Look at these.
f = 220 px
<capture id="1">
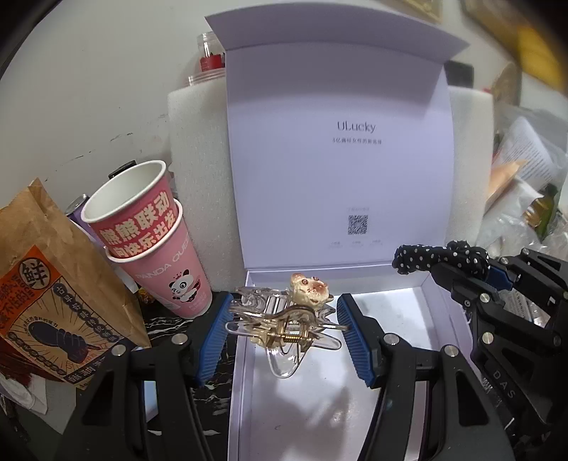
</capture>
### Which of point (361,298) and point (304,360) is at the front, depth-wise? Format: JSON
{"value": "point (304,360)"}

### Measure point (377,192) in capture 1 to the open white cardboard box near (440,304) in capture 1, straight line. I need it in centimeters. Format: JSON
{"value_cm": 15.3}

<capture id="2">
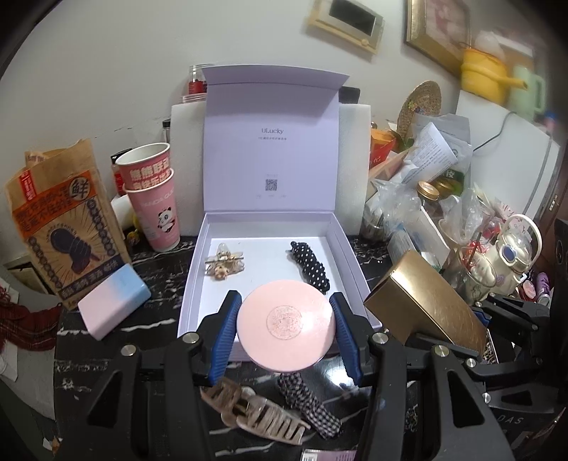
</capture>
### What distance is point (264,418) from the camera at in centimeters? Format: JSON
{"value_cm": 14.0}

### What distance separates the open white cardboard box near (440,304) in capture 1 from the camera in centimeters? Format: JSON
{"value_cm": 19.6}

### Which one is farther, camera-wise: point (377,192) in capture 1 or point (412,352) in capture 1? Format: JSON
{"value": "point (377,192) in capture 1"}

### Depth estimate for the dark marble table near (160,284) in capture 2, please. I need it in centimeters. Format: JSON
{"value_cm": 30.1}

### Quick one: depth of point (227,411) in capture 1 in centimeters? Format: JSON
{"value_cm": 16.6}

